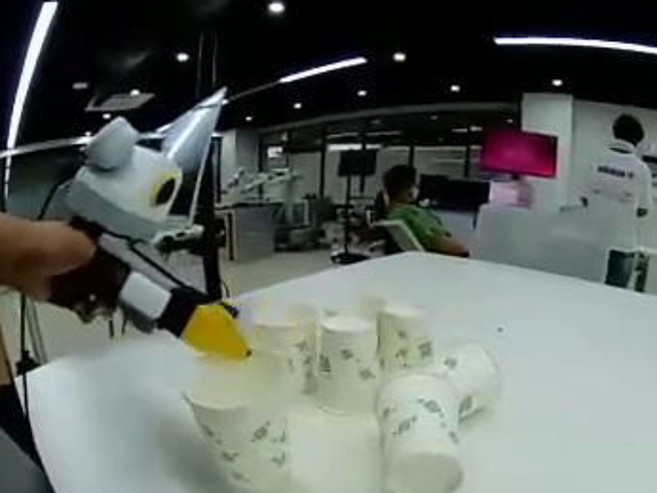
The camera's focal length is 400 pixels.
1. I want to know how far pixel (536, 95) is from the camera.
[A] 6.5m
[B] 4.5m
[B] 4.5m
2. How far does pixel (285, 236) lie from the point of view of this shot?
[A] 5.5m
[B] 2.9m
[C] 10.5m
[A] 5.5m
3. Is it more than 0.6m from the camera to the cup at (242, 435)?
[A] No
[B] Yes
[A] No
